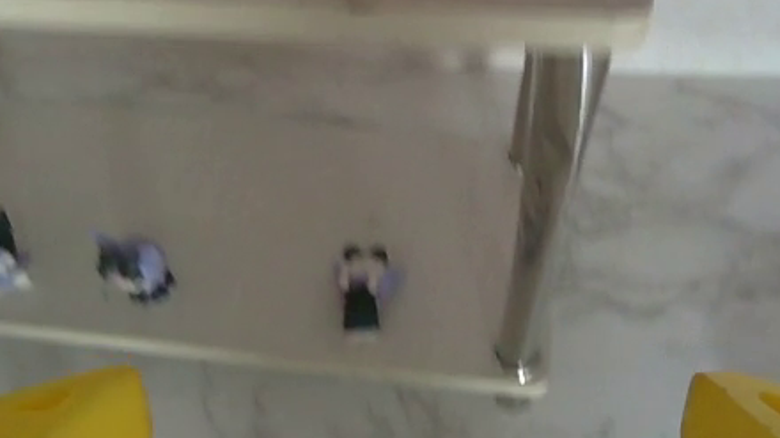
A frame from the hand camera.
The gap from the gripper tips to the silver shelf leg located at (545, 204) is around 21.4 cm.
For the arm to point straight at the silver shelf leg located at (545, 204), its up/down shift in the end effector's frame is 7.9 cm down.
